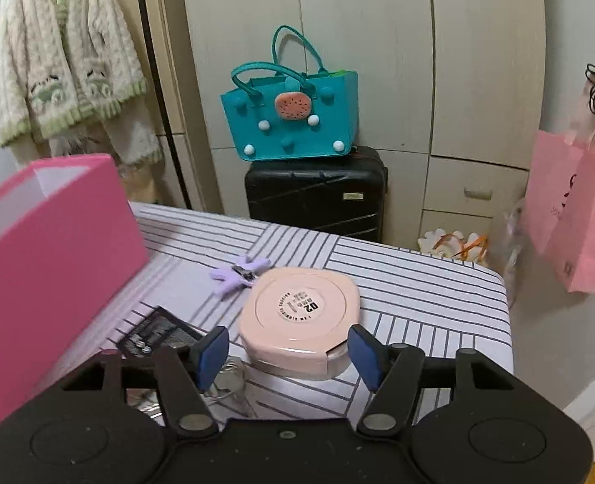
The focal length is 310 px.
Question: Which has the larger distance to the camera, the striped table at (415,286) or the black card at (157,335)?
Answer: It would be the striped table.

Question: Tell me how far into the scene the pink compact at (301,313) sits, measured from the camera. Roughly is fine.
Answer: Depth: 182 millimeters.

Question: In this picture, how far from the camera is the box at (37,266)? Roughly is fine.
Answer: Around 162 millimeters.

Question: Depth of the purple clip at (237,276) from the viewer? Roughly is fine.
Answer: Estimated at 237 millimeters.

